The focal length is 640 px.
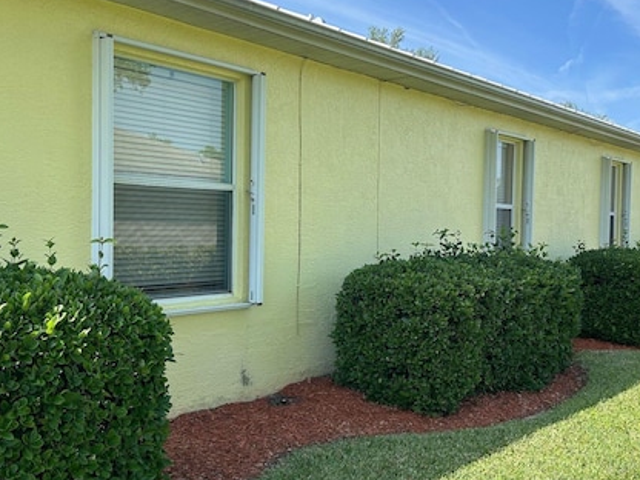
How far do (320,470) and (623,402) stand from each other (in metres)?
3.10

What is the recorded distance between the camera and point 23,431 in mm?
2536

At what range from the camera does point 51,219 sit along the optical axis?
412 cm

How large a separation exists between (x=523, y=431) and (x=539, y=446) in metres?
0.37

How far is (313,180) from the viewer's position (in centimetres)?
591

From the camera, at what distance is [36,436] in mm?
2546

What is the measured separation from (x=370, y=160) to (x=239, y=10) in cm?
239

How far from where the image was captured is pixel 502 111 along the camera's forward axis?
27.6 ft

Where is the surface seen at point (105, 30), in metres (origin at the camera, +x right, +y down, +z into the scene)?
(-1.47, -1.44, 4.31)

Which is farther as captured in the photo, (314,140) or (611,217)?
(611,217)

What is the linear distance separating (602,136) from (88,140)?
28.8 feet

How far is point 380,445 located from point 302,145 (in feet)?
8.86

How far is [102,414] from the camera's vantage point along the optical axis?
111 inches

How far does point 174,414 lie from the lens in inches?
189

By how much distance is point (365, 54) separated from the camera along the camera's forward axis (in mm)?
5825

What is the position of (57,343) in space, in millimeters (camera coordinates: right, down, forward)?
(-1105, 437, 2626)

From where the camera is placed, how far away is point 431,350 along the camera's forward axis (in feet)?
16.9

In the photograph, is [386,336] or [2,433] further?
[386,336]

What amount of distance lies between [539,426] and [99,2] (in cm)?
446

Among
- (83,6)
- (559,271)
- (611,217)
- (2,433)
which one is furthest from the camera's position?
(611,217)

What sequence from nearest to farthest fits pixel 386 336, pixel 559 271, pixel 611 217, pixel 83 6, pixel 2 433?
pixel 2 433 → pixel 83 6 → pixel 386 336 → pixel 559 271 → pixel 611 217

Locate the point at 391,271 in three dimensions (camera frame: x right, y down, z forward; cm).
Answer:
(62, 28, 560)

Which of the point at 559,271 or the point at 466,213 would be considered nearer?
the point at 559,271
